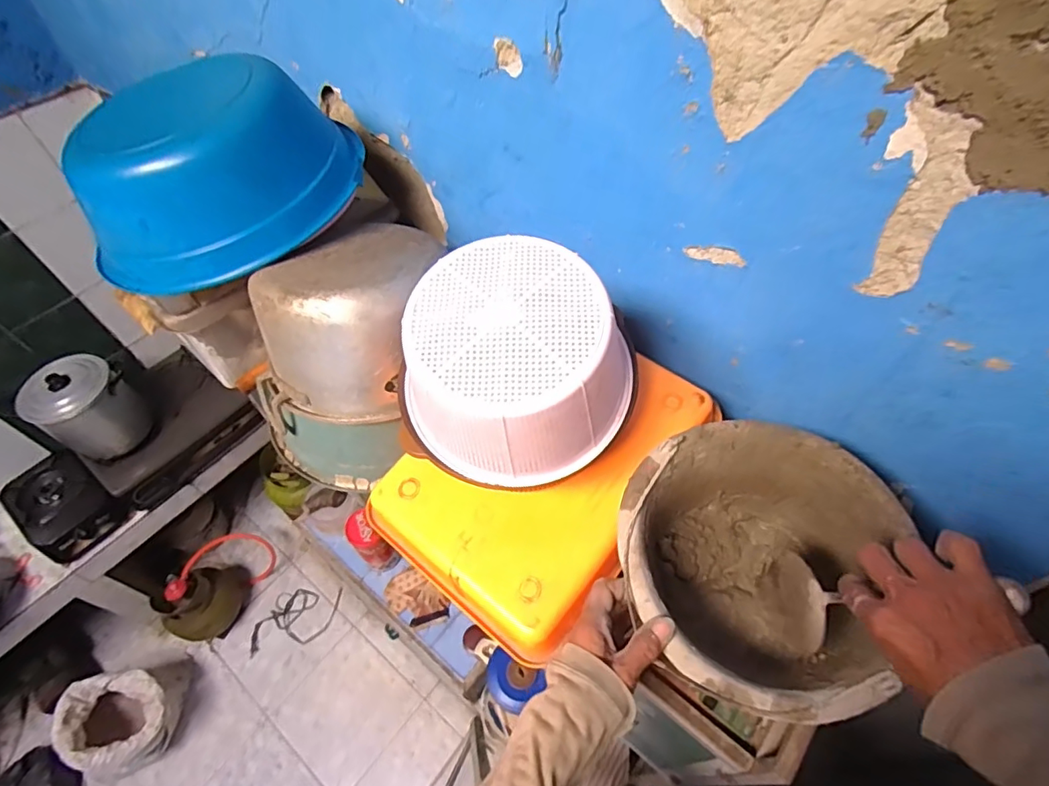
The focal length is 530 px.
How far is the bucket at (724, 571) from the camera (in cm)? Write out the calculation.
Opposite edges: (766, 422), (766, 715)
Actual size ≈ 28.3 cm
Apparent size = 715 - 422 = 293 px
Depth = focal length · actual size / apparent size = 530 · 28.3 / 293 = 51.2 cm
